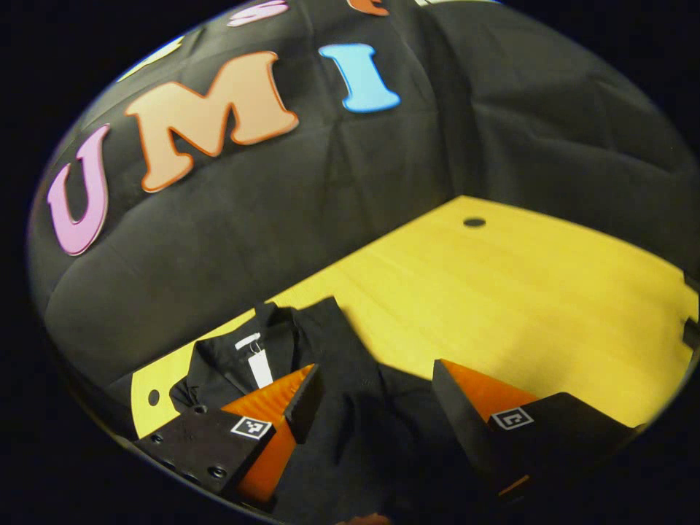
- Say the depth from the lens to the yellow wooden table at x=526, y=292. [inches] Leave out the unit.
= 10.9
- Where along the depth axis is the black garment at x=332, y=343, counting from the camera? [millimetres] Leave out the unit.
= 280
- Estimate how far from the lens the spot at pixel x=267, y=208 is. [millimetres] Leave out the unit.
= 442
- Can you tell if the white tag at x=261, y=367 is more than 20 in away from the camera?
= no
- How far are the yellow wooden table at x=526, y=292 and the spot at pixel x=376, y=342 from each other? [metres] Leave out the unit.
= 0.246
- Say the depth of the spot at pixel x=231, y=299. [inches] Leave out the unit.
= 18.4
